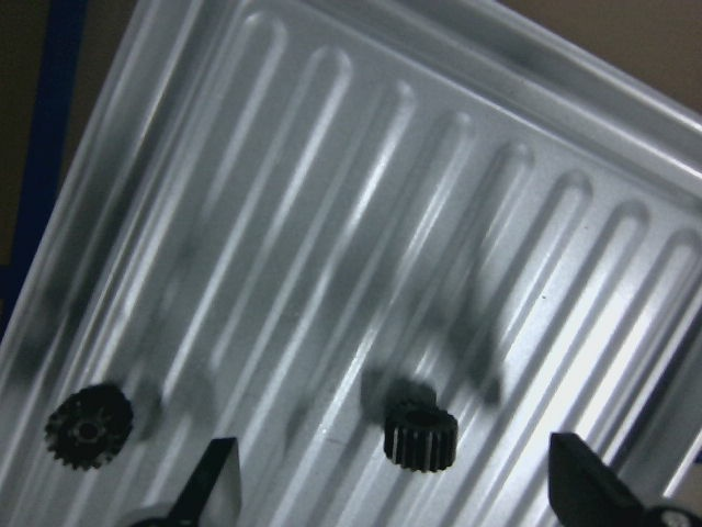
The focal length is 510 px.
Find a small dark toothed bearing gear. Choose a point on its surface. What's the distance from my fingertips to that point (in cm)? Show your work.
Where the fingertips would meet: pixel (390, 447), depth ≈ 16.0 cm
Small dark toothed bearing gear: pixel (89, 428), depth ≈ 14.4 cm
Ahead = object depth - fingertip depth = 14.4 - 16.0 = -1.6 cm
Right of the fingertips ≈ -8.6 cm
Down from the fingertips ≈ -1.1 cm
Total distance = sqrt(ahead^2 + right^2 + down^2) = sqrt((-1.6)^2 + (-8.6)^2 + (-1.1)^2) = 8.8 cm
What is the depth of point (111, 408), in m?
0.14
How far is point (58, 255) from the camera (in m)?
0.15
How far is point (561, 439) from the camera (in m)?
0.14
